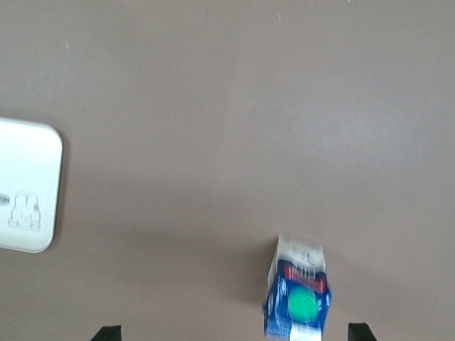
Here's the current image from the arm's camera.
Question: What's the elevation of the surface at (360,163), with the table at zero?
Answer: 0.000 m

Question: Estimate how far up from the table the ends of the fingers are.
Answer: 0.480 m

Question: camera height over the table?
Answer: 0.636 m

